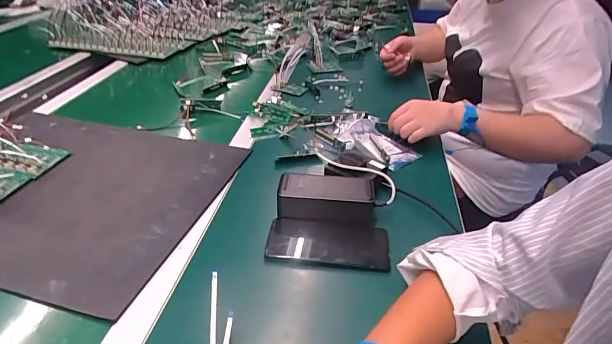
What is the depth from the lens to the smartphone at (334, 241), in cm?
52.3
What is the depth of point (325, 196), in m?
0.538
